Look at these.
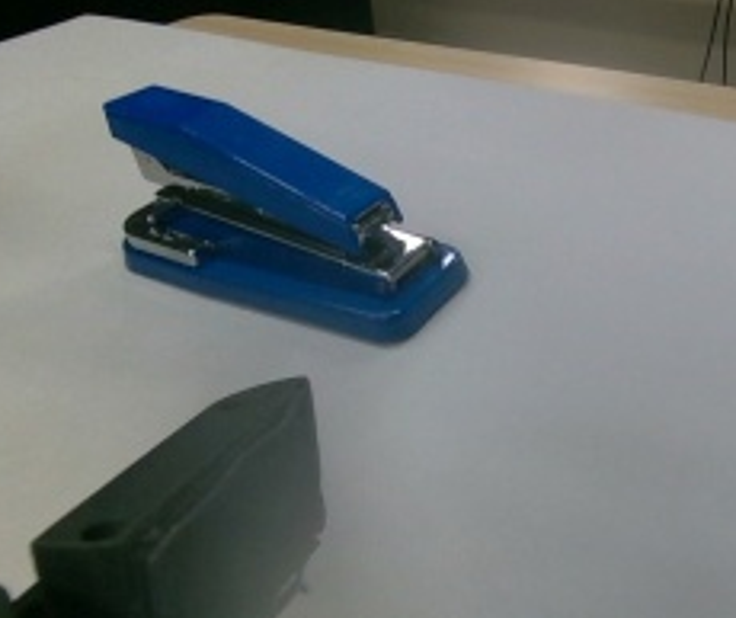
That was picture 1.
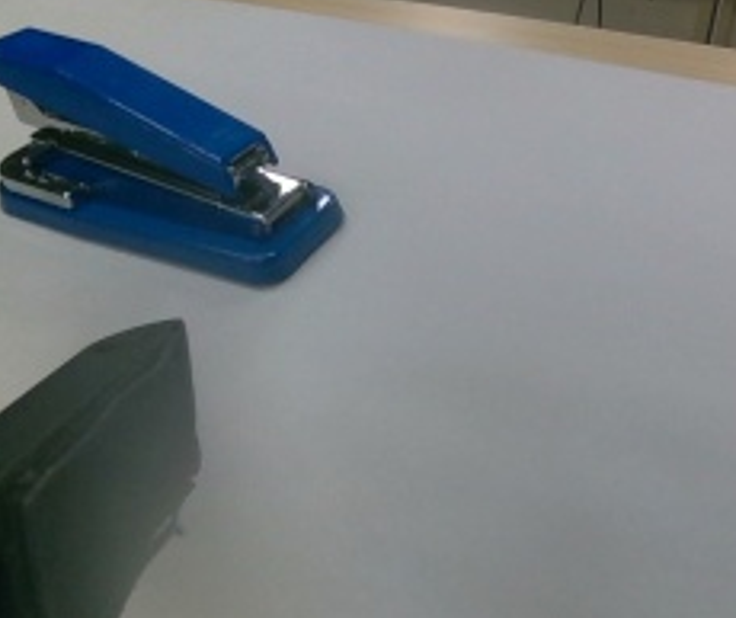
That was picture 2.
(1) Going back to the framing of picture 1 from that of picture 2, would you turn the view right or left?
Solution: left
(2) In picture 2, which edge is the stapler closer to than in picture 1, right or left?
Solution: left
